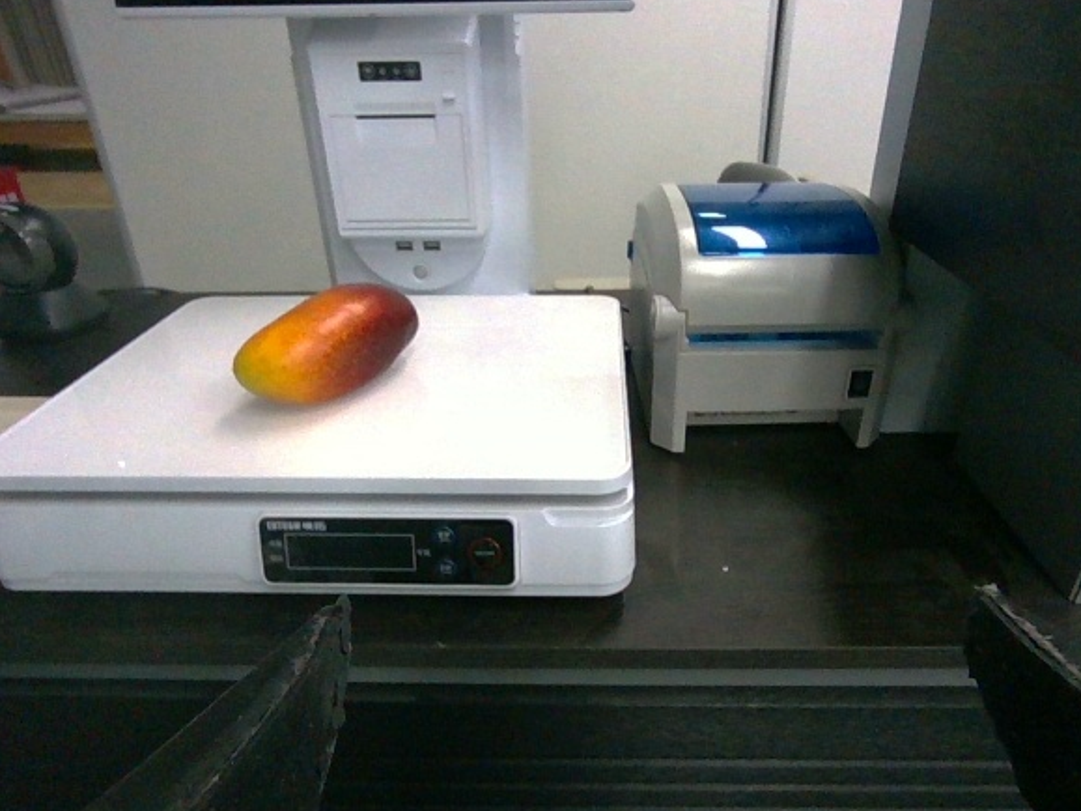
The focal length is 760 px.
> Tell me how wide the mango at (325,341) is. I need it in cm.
5.9 cm
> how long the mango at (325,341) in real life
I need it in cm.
It's 10.9 cm long.
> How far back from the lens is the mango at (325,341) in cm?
42.2 cm, roughly.
